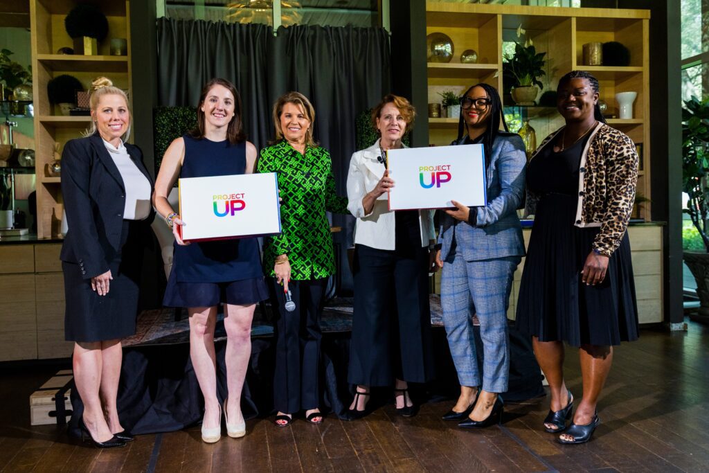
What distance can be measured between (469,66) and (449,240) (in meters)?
2.47

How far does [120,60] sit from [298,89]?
1260mm

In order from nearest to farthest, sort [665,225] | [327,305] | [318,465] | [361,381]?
1. [318,465]
2. [361,381]
3. [327,305]
4. [665,225]

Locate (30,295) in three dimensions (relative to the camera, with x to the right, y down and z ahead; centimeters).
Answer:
(-212, 39, 396)

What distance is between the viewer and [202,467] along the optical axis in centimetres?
235

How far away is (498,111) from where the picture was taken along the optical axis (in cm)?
257

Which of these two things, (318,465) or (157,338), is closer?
(318,465)

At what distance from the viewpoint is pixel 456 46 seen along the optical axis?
5.05m

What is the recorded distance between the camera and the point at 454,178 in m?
2.49

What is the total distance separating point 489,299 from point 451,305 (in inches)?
7.0

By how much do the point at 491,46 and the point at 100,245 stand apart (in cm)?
359

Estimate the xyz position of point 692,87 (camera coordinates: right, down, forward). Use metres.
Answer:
(3.08, -1.36, 5.52)

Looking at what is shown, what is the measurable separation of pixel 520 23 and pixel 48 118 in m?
3.68

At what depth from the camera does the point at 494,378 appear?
8.62 feet

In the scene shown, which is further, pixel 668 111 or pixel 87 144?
pixel 668 111

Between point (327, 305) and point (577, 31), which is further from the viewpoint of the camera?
point (577, 31)

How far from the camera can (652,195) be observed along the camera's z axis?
4.90 metres

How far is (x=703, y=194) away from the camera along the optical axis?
16.5 feet

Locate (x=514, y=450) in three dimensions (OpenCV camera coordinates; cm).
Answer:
(65, 86, 245)

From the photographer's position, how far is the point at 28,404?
326 cm

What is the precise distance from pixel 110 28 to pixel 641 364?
4397mm

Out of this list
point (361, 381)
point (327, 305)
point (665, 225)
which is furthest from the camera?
point (665, 225)

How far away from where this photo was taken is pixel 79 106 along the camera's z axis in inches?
171
